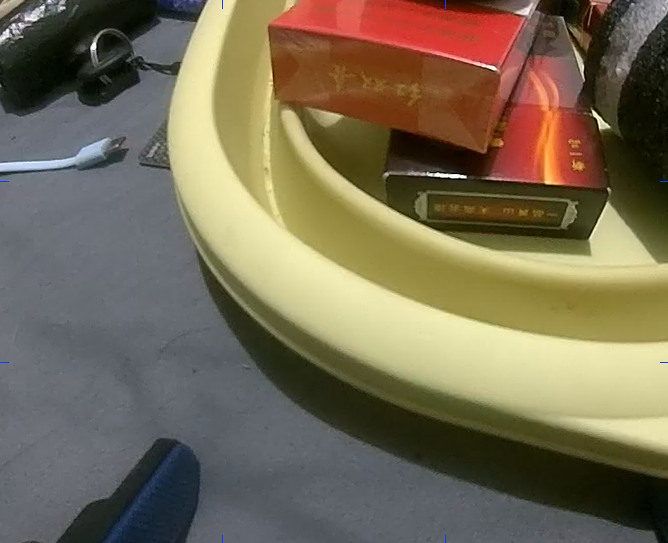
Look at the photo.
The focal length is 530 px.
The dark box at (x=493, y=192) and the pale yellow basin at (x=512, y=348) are 0.052 m apart.
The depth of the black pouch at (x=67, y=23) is 0.191 m.
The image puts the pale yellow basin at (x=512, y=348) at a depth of 0.069 m.
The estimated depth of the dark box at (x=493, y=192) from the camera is 0.112 m.
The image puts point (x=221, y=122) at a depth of 0.111 m.
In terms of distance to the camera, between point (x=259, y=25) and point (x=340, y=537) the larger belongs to point (x=259, y=25).
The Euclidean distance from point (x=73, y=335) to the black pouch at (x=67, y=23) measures 0.147 m.
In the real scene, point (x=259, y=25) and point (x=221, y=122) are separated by 0.051 m, point to point.
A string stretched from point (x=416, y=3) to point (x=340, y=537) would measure 0.113 m.
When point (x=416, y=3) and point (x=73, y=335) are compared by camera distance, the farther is point (x=73, y=335).
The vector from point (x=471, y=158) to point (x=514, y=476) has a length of 0.069 m.
